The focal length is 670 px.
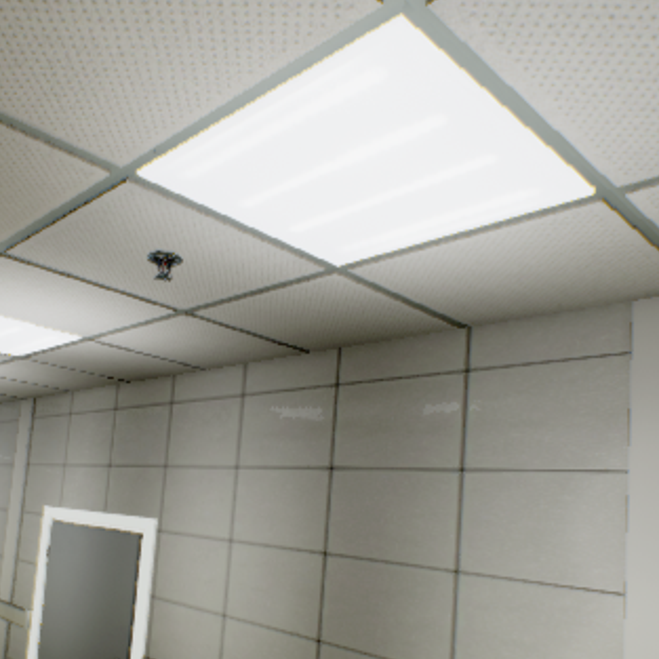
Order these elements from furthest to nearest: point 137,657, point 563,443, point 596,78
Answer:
point 137,657 > point 563,443 > point 596,78

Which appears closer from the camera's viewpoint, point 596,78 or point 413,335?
point 596,78

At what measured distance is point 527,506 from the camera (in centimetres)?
310

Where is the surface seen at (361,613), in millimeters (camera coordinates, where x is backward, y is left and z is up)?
(-3471, -165, -1520)

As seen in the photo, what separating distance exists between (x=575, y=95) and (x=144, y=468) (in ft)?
13.7

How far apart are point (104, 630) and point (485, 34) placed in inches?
194

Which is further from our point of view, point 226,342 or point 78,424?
point 78,424

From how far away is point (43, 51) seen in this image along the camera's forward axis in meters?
1.56

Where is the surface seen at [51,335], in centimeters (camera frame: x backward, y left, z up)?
(-403, 174, -4)

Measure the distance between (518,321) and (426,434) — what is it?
692 mm

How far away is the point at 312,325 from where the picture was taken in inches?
141

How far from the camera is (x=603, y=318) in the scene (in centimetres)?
314

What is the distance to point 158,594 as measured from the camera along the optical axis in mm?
4575

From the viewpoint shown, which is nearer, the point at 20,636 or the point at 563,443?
the point at 563,443

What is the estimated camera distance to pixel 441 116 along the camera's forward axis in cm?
181

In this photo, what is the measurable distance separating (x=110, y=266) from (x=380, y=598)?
2141mm

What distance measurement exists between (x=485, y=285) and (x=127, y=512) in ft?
11.4

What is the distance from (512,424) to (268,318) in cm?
127

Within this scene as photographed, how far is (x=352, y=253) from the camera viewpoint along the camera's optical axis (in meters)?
2.65

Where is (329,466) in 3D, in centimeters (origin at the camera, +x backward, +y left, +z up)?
(-387, 1, -80)

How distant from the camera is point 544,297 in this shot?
3.06 meters

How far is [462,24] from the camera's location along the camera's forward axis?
1513 mm

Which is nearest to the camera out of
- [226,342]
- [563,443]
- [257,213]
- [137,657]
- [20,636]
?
[257,213]
